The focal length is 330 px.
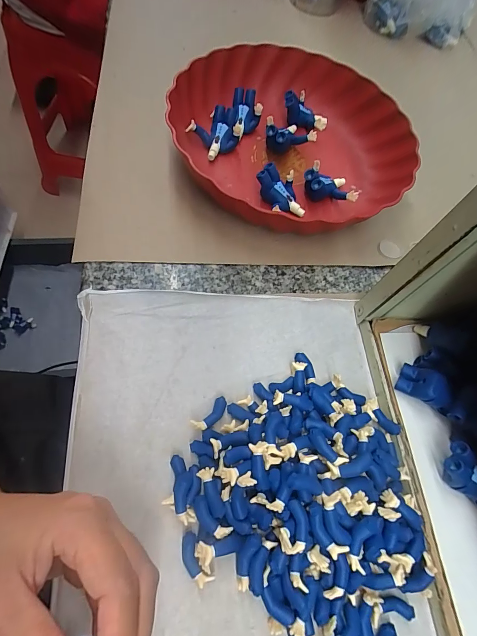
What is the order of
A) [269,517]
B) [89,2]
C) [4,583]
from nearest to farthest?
[4,583]
[269,517]
[89,2]

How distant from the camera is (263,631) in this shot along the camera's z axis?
195 millimetres

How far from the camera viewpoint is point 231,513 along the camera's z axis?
0.677 ft

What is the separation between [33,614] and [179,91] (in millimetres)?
393

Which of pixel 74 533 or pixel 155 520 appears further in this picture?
pixel 155 520

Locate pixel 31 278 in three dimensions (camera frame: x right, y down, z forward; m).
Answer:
(-0.636, -0.121, 1.009)

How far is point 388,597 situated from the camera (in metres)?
0.208

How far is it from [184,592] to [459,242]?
0.853 feet

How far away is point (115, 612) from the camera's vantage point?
12.7 cm

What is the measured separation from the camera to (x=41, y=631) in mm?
129

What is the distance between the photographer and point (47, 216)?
50.15 inches

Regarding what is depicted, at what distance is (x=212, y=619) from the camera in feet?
0.636

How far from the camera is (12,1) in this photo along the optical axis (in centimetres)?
73.0

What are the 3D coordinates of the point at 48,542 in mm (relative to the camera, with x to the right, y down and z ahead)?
(-82, 97, 142)

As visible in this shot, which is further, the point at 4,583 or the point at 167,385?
the point at 167,385

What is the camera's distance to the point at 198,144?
339 millimetres

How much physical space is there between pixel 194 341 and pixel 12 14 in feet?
3.626

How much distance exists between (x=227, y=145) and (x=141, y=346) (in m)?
0.228

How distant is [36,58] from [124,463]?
1.114 m

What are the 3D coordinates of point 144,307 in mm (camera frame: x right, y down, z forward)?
(-76, -9, 266)

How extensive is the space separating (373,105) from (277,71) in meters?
0.118

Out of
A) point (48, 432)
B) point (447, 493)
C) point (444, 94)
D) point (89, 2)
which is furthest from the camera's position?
point (444, 94)

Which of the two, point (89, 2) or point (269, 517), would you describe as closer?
point (269, 517)
